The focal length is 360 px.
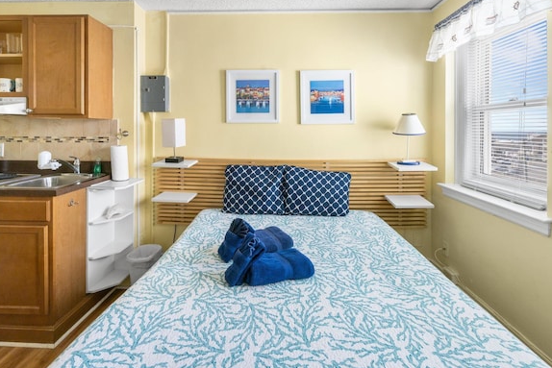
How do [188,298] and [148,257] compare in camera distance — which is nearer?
[188,298]

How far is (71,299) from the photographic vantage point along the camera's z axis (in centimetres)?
250

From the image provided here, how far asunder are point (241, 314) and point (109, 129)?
2398 mm

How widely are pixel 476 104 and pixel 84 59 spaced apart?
296cm

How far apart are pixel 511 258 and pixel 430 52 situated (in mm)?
1681

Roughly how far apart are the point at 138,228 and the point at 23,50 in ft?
5.30

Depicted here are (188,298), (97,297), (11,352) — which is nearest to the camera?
(188,298)

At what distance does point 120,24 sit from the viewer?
3.02 metres

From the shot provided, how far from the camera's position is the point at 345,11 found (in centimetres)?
313

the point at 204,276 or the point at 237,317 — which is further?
the point at 204,276

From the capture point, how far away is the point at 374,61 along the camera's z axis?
10.4 ft

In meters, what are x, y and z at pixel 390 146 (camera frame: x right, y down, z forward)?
(1.03, -0.34, 3.22)

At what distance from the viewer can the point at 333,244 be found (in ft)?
7.00

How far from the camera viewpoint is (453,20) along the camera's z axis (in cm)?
261

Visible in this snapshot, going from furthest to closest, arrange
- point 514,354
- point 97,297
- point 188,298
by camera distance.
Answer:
1. point 97,297
2. point 188,298
3. point 514,354

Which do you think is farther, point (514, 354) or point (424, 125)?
point (424, 125)

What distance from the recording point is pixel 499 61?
7.98 feet

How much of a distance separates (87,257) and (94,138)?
1030 millimetres

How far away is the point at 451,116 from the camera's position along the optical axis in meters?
2.95

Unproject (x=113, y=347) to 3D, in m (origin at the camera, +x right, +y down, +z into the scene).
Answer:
(-0.49, 0.49, 1.09)

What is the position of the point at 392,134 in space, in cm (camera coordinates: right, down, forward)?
(104, -44, 321)

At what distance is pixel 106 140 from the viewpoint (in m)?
3.09

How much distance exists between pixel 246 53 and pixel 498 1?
192 cm
